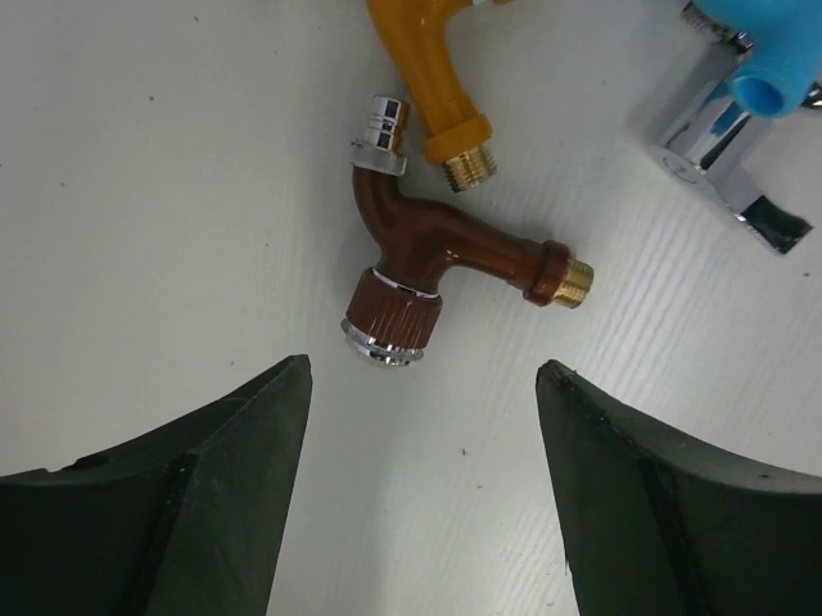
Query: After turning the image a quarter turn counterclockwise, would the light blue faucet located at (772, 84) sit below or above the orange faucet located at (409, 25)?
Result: Above
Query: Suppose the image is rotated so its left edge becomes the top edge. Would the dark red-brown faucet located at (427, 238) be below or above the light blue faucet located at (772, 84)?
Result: Above
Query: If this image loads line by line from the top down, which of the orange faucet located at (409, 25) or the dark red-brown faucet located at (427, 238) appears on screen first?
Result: The orange faucet
